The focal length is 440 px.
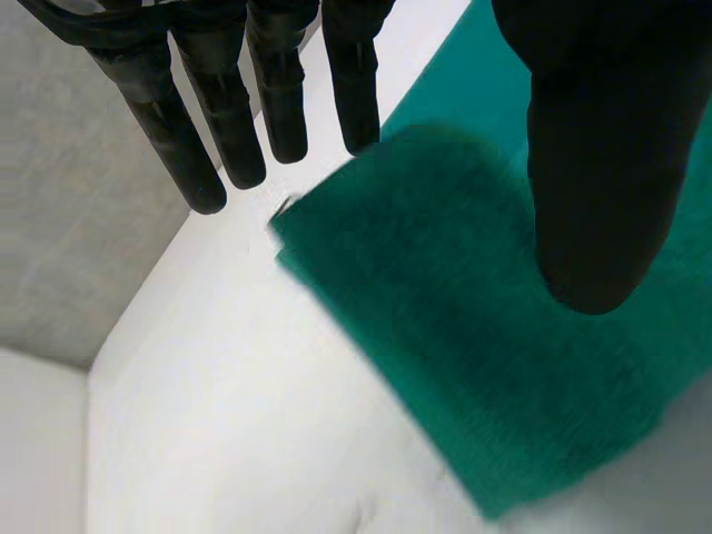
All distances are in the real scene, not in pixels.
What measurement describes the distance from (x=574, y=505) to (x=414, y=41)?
0.409 metres

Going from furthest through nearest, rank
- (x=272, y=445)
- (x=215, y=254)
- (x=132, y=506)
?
(x=215, y=254), (x=132, y=506), (x=272, y=445)

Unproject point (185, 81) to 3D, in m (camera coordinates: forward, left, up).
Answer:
(0.609, 0.241, 0.265)

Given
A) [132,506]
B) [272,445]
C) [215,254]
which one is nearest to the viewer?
[272,445]

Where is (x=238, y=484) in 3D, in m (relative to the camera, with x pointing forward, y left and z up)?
(0.288, 0.078, -0.142)

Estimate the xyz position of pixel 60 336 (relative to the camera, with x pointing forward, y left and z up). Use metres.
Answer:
(0.646, 0.442, -0.098)

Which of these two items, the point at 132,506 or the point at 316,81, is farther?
the point at 316,81

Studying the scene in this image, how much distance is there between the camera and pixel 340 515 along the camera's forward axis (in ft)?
0.720

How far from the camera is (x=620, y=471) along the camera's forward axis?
154 mm

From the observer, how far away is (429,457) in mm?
201

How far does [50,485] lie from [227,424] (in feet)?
0.906

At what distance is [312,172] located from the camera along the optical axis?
45.0cm

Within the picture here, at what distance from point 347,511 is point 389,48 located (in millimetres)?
426

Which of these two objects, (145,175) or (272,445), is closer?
(272,445)

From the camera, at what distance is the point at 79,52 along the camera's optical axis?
546mm

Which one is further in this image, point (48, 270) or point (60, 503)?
point (48, 270)

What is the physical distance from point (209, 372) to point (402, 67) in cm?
33.7

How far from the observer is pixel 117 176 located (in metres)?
0.612

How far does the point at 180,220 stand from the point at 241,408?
0.430 metres

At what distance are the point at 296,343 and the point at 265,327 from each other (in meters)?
0.054

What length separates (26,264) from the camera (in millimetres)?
595

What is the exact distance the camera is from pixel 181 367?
440 mm

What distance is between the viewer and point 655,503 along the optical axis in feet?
0.477
